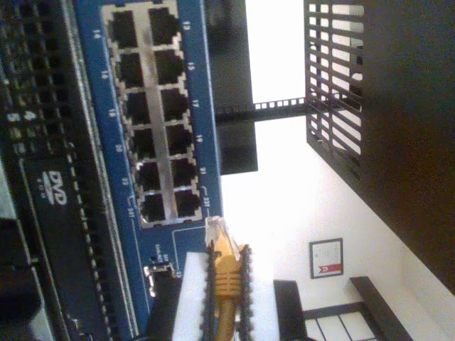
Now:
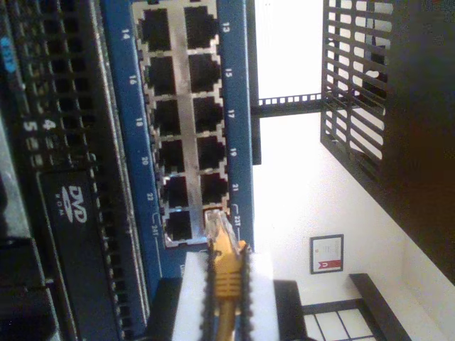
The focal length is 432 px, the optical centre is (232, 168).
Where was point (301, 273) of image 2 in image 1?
[301, 278]
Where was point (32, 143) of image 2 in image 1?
[15, 133]
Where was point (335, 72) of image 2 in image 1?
[318, 74]
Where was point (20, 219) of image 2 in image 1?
[6, 202]
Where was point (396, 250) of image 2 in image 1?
[395, 252]
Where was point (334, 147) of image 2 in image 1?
[320, 147]
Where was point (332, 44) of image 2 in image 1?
[314, 47]
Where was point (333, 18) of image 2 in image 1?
[313, 23]
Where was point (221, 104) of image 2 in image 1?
[186, 95]
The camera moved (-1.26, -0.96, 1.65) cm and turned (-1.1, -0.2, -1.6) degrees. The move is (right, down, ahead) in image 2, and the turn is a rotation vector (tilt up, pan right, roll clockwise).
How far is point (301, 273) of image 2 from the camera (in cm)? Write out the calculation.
Same point in image 1: (301, 278)
Lens distortion: small
With the camera's turn undone = (301, 278) rotated by (1.1, 0.2, 1.6) degrees = (299, 271)
Disparity in x = 299 − 301 = -2 px, too small to triangulate
Depth ≈ 323.7 cm
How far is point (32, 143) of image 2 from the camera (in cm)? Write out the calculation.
Same point in image 1: (15, 133)
Lens distortion: small
With the camera's turn undone = (15, 133) rotated by (1.1, 0.2, 1.6) degrees = (18, 119)
Disparity in y = 119 − 143 = -24 px
Pixels from centre = 119 − 168 = -49 px
Depth = (focal length × move down − pixels from centre × move ahead) / disparity = (432 × (-0.96) − (-49) × 1.65) / (-24) = (-414.72 − (-80.85)) / (-24) = -333.87 / (-24) = 13.9 cm
